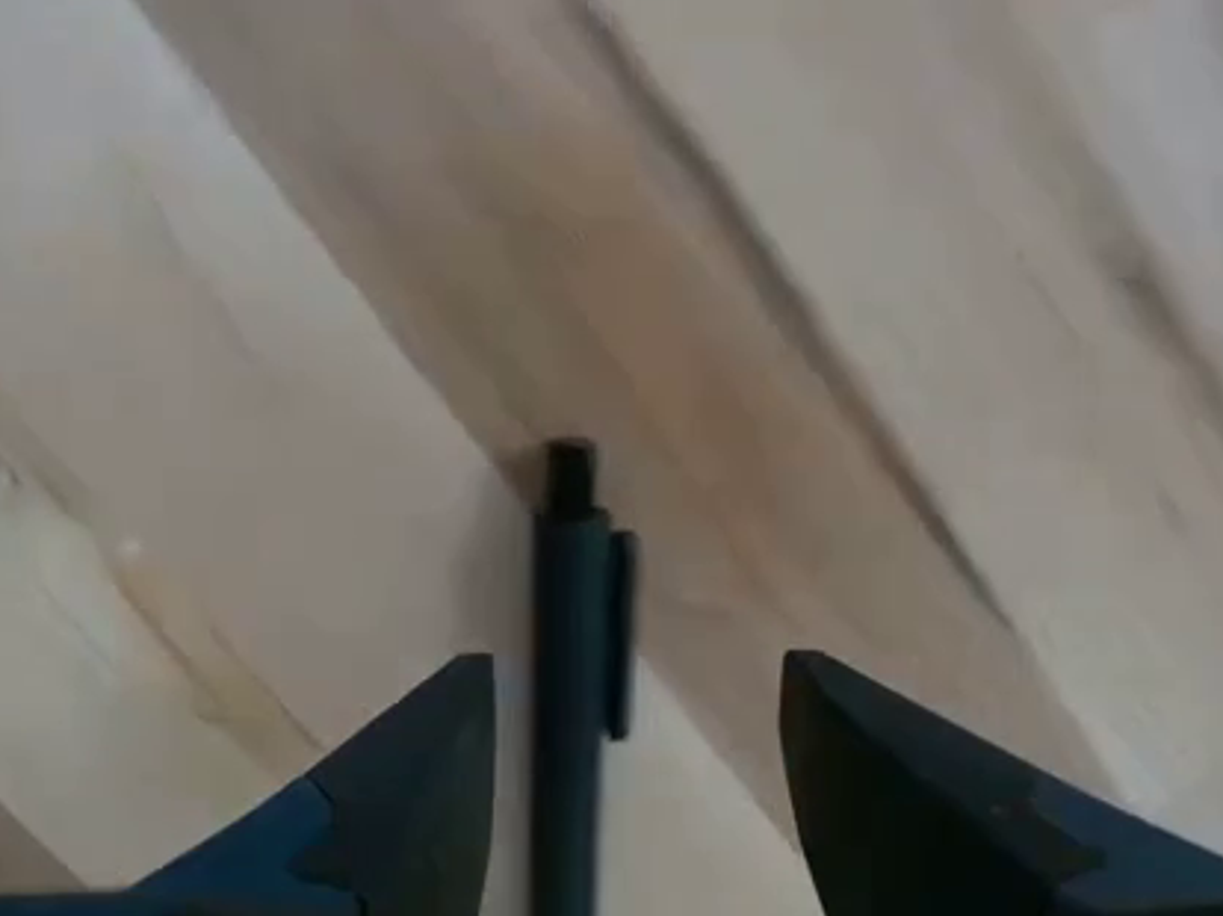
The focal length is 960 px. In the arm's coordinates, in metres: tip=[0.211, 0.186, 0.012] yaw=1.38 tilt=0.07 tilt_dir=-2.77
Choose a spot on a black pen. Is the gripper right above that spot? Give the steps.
Black pen: pixel (571, 746)
Where the gripper would land: (640, 620)
Gap right in the image ≈ -0.009 m
Gap up in the image ≈ -0.018 m
Image right, in the arm's axes = (cos(yaw), sin(yaw)) = (cos(1.38), sin(1.38)) = (0.190, 0.982)
Image up, in the arm's axes = (-sin(yaw), cos(yaw)) = (-0.982, 0.190)
Move = gap right × image right + gap up × image up = -0.009 × (0.190, 0.982) + (-0.018) × (-0.982, 0.190) = (0.016, -0.012) m
Goal = tip + move = (0.211, 0.186) + (0.016, -0.012) = (0.227, 0.174) m
Length of the move = √(0.016² + (-0.012)²) = 0.02000 m
Lined up (within 0.02 m)? 0.02000 ≥ 0.02, so no
